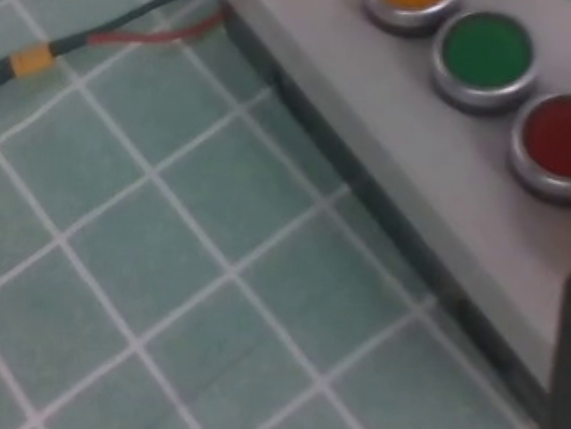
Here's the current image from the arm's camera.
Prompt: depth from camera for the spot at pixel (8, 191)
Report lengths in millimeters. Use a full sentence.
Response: The camera's distance to the spot at pixel (8, 191) comes out to 383 millimetres.

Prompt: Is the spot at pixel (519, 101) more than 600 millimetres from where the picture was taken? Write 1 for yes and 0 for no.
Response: 0

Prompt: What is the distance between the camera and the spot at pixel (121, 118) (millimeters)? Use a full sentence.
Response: From the lens, the spot at pixel (121, 118) is about 392 millimetres away.

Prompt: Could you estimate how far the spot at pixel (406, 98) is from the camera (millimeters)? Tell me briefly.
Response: The depth of the spot at pixel (406, 98) is 314 millimetres.

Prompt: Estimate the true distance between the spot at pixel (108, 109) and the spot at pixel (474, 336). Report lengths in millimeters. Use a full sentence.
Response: Going straight from the spot at pixel (108, 109) to the spot at pixel (474, 336) covers 153 millimetres.

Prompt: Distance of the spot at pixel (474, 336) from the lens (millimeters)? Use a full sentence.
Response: The spot at pixel (474, 336) appears at a camera distance of 344 millimetres.

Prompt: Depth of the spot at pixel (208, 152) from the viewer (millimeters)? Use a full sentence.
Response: The estimated depth of the spot at pixel (208, 152) from the camera is 384 millimetres.

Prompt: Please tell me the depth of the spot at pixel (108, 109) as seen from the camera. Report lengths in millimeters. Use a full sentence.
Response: The spot at pixel (108, 109) has a depth from the camera of 394 millimetres.

